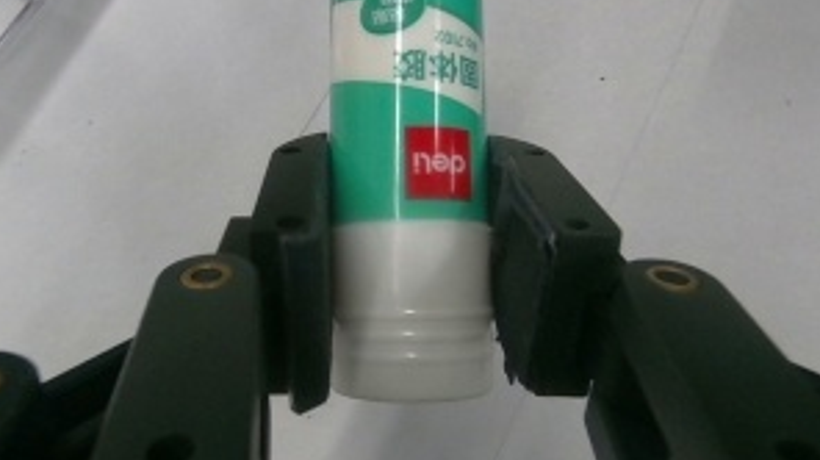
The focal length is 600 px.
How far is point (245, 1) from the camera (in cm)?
20.0
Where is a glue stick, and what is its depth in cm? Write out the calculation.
Pixel: (411, 303)
Opposite edges: (333, 157), (483, 155)
Apparent size = sqrt((483 - 333)^2 + (157 - 155)^2) = 150 px
Real size ≈ 2.1 cm
Distance from the camera = focal length * real size / apparent size = 600 * 2.1 / 150 = 8.4 cm
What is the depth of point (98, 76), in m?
0.194
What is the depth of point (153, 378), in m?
0.058
